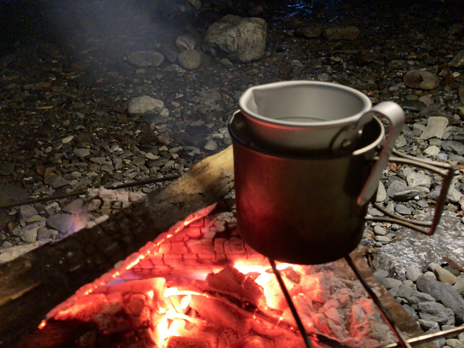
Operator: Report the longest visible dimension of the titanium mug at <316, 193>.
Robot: Roughly 13.1 cm.
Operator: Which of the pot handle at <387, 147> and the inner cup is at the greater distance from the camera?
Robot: The inner cup, by depth.
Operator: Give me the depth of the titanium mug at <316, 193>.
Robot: Maybe 31.0 cm.
